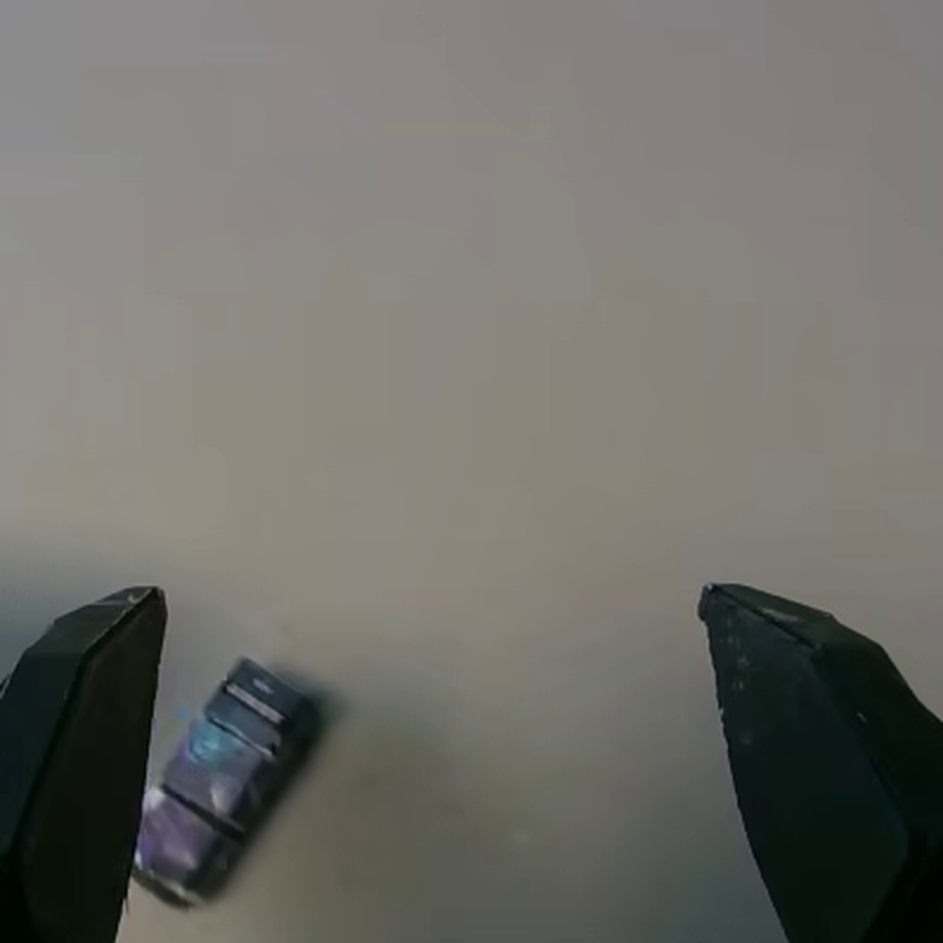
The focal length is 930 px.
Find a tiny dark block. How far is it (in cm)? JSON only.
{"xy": [225, 776], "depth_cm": 16.6}
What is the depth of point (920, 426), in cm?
18.7
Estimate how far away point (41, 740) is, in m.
0.09
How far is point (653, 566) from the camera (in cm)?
18.2
